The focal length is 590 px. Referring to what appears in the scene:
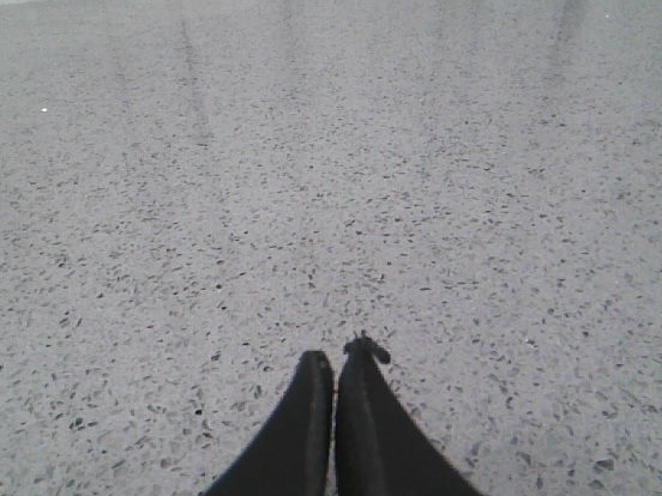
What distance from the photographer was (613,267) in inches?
7.91

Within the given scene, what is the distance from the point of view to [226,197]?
0.255m

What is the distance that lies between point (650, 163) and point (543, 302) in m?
0.108

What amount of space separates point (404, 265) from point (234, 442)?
0.086 metres

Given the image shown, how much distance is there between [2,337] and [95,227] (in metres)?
0.062

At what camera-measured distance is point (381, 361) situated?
0.170 meters

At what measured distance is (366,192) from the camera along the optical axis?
0.251 metres

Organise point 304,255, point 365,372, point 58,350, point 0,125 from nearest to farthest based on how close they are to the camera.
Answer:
point 365,372, point 58,350, point 304,255, point 0,125

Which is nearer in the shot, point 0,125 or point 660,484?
point 660,484

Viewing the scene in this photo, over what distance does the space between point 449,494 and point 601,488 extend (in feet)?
0.293

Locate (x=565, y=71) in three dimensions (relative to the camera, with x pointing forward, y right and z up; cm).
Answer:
(34.4, 13.7, 10.4)

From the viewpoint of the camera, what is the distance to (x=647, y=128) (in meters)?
0.279

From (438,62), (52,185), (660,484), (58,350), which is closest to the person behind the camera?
(660,484)

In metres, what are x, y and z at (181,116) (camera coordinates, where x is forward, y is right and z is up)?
(0.329, -0.083, 0.073)

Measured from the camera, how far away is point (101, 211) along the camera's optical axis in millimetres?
254

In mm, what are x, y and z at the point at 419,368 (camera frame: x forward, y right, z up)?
(173, 26, -35)

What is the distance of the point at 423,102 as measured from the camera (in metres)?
0.323

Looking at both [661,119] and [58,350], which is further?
[661,119]

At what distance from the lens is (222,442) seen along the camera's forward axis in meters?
0.157

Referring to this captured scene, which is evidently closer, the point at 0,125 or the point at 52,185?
the point at 52,185

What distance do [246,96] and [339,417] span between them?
0.916 ft

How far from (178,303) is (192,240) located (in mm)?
37

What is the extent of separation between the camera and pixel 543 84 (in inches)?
13.05
